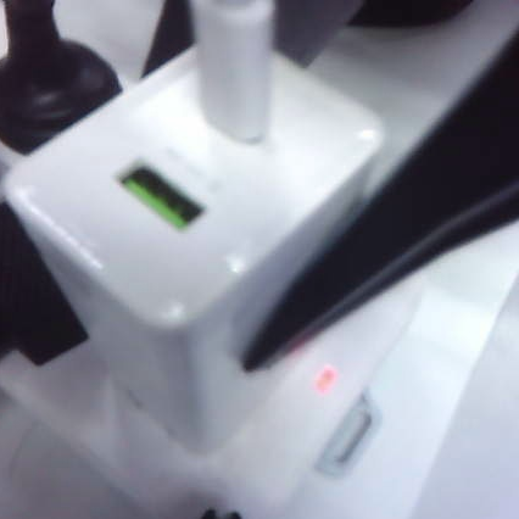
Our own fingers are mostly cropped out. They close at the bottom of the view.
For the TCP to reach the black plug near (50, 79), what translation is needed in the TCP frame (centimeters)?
5.8 to the left, 5.5 up, 10.9 forward
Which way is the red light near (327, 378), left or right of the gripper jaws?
right
